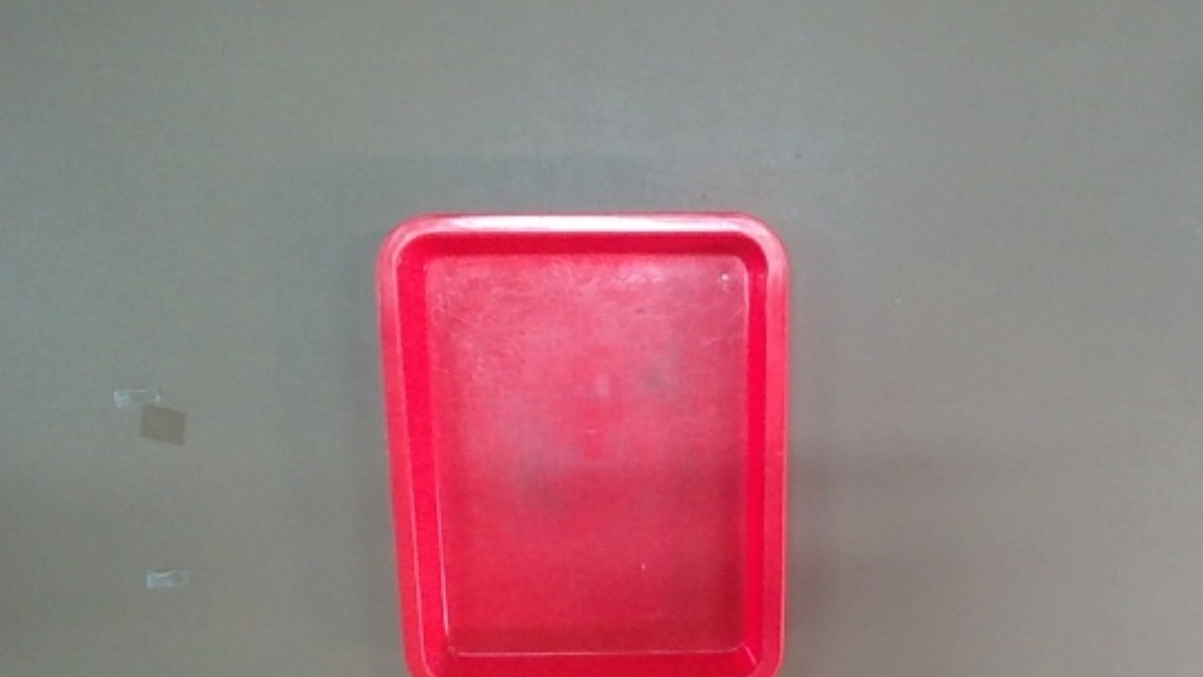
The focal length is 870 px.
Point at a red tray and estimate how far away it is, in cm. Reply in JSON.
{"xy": [584, 366], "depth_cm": 59.2}
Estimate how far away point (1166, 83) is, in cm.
56.6
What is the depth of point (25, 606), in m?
0.614
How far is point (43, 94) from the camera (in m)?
0.551
